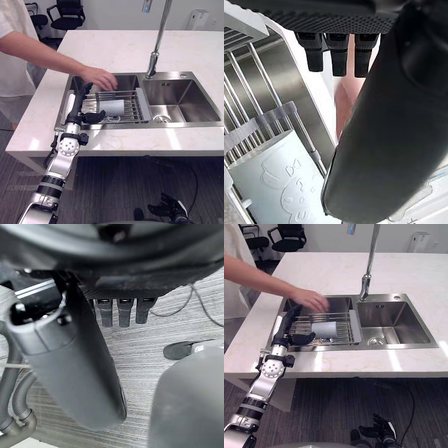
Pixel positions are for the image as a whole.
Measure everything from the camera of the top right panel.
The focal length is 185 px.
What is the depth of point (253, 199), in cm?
17.2
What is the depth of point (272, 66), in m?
0.408
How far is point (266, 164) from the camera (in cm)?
18.4
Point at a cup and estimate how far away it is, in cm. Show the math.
Position in the image: (282, 190)
Endpoints: (251, 213), (319, 173)
Span in the image = sqrt((319 - 251)^2 + (213 - 173)^2) = 79 px
Actual span ≈ 8.0 cm
Distance = focal length * actual span / span in the image = 185 * 8.0 / 79 = 18.7 cm
